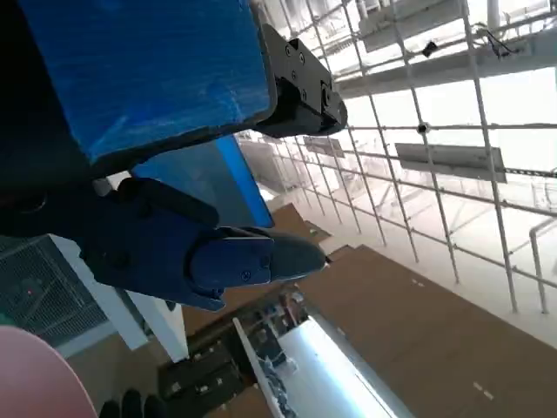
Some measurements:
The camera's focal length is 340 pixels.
The distance between the lens and the spot at pixel (486, 105) is 2.622 meters.
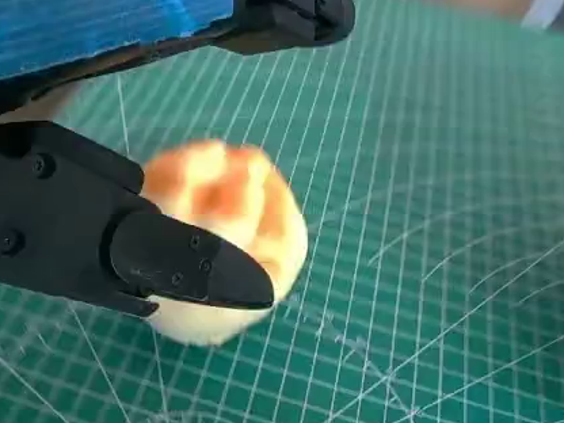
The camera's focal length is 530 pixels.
The distance between the lens and the spot at pixel (30, 321) is 0.197 meters.
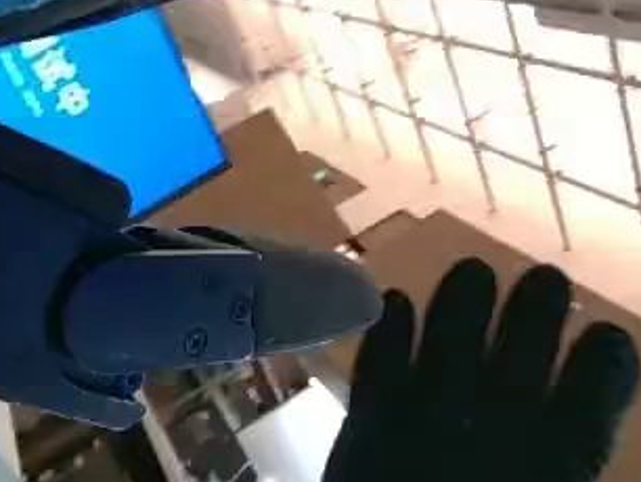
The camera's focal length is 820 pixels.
The distance between the lens and the spot at pixel (26, 74) is 1.087 meters.
